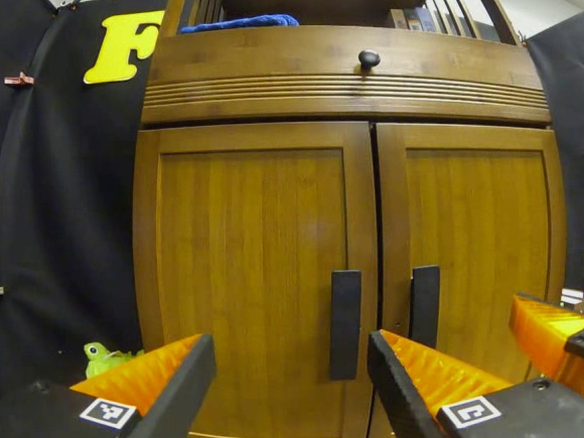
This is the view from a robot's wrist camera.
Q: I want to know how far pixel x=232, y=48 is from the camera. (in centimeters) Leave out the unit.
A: 36.6
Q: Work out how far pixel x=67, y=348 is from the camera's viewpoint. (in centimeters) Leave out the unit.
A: 76.7
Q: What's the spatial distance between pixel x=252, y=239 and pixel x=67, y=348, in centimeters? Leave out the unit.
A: 90.3
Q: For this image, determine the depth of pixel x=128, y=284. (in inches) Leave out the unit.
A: 32.2
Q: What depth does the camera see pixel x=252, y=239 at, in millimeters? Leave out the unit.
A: 365
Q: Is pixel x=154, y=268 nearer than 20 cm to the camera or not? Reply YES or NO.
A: NO.
